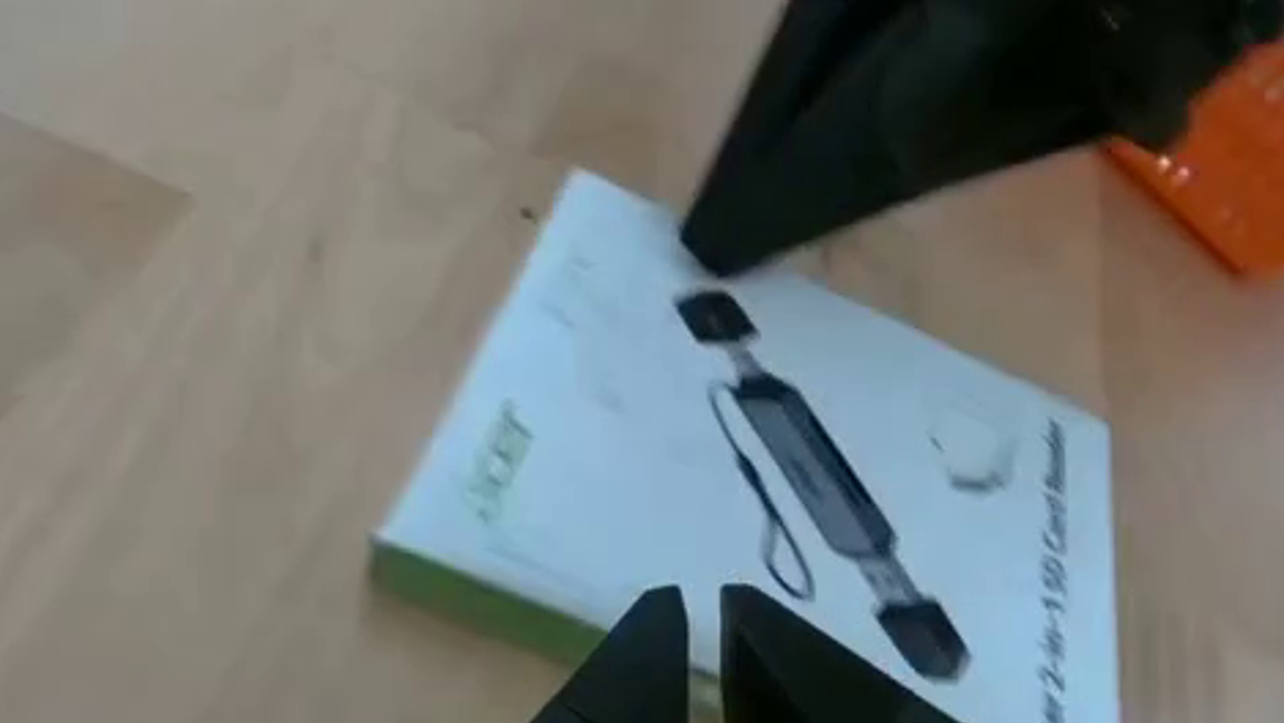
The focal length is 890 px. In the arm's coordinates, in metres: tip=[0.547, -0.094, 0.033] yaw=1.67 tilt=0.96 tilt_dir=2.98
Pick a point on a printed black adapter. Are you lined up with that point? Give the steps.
Printed black adapter: at (828, 508)
Where the gripper would land, going straight down: (618, 684)
Offset right in the image ≈ 0.032 m
Offset up in the image ≈ 0.029 m
Image right, in the arm's axes = (cos(yaw), sin(yaw)) = (cos(1.67), sin(1.67)) = (-0.099, 0.995)
Image up, in the arm's axes = (-sin(yaw), cos(yaw)) = (-0.995, -0.099)
Move = offset right × image right + offset up × image up = 0.032 × (-0.099, 0.995) + 0.029 × (-0.995, -0.099) = (-0.032, 0.029) m
New position = tip + move = (0.547, -0.094) + (-0.032, 0.029) = (0.515, -0.065) m
Length of the move = √((-0.032)² + 0.029²) = 0.043 m
Lined up (within 0.02 m)? 0.043 ≥ 0.02, so no
